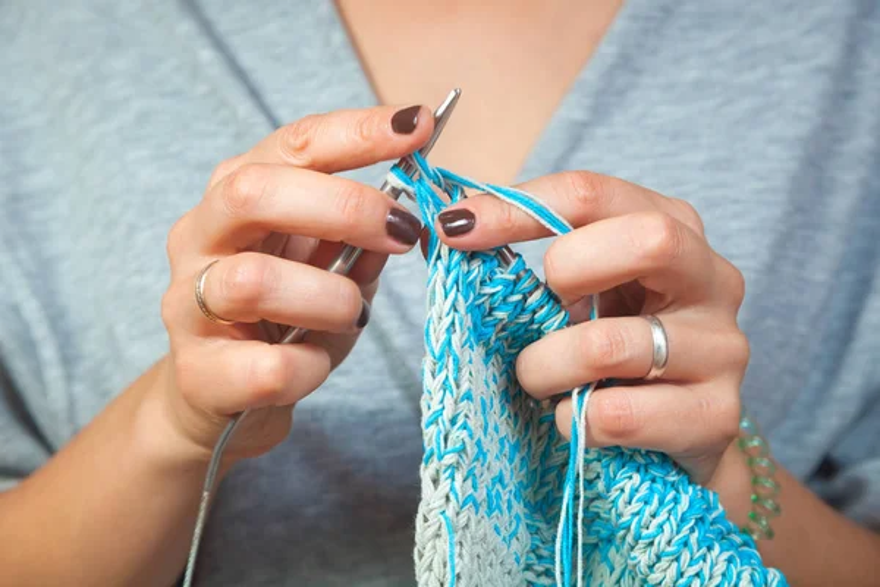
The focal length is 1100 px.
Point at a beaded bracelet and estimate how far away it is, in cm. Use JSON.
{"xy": [759, 482], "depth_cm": 33.7}
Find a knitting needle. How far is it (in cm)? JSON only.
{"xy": [393, 194], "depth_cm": 29.2}
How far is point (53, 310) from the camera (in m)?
0.412
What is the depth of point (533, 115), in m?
0.416
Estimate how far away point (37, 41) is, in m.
0.437
